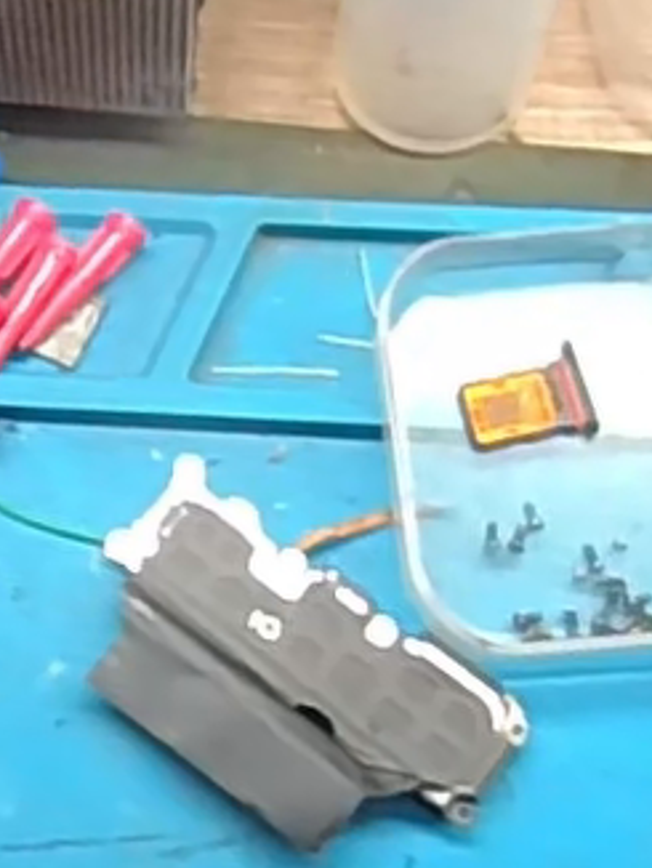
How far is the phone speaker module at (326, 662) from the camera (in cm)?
21.7
